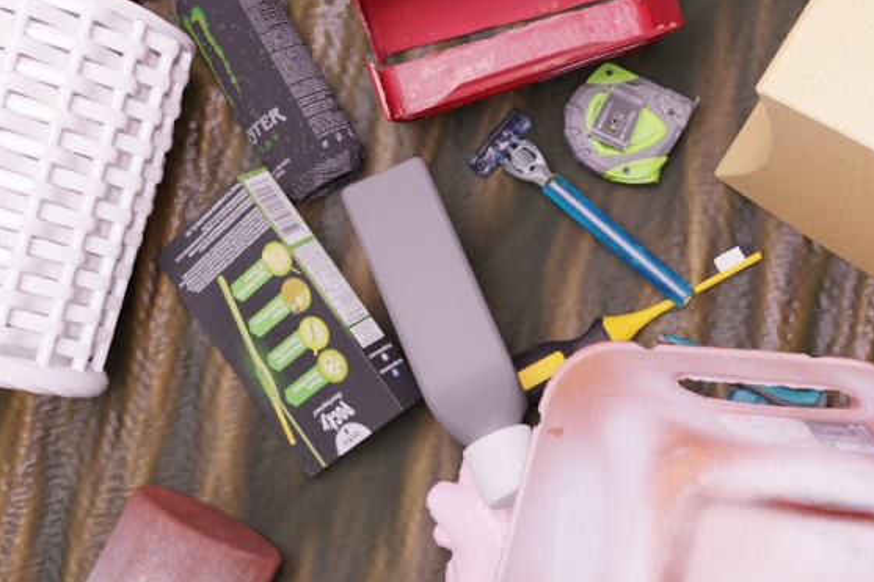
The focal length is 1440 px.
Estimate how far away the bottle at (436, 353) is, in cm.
73.5
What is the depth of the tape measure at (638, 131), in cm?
77.9
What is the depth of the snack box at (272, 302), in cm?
77.2
